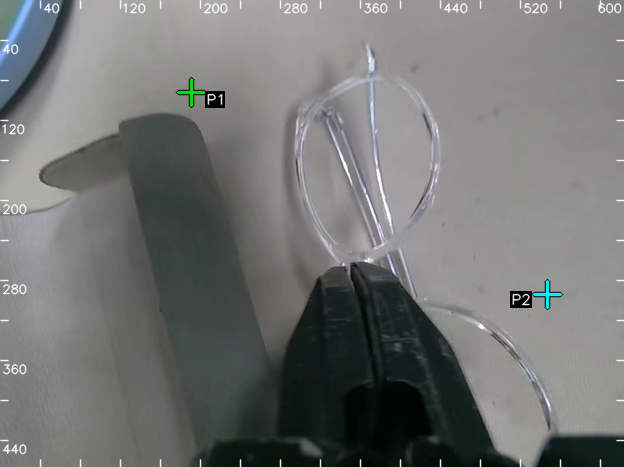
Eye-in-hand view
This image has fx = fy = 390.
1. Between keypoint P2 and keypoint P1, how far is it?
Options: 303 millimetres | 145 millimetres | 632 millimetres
145 millimetres
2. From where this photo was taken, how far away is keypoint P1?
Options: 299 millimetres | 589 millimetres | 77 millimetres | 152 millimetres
152 millimetres
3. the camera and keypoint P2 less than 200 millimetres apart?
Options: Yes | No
Yes
